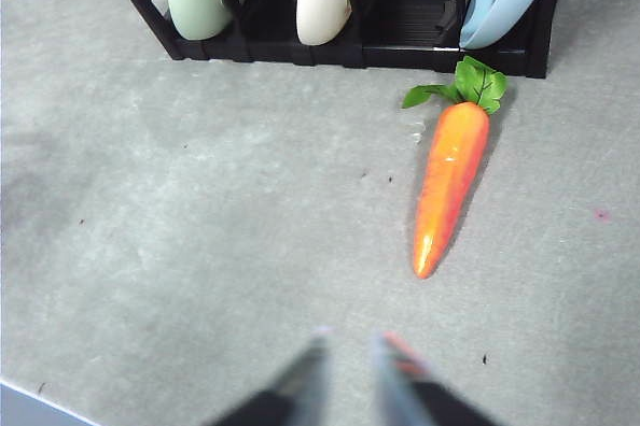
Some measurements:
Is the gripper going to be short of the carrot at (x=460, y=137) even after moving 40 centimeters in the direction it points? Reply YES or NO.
NO
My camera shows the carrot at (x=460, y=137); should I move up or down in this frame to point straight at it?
Shift up.
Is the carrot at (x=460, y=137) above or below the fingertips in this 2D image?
In the 2D image, the carrot at (x=460, y=137) is above the fingertips.
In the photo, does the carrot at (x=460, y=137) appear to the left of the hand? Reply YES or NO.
NO
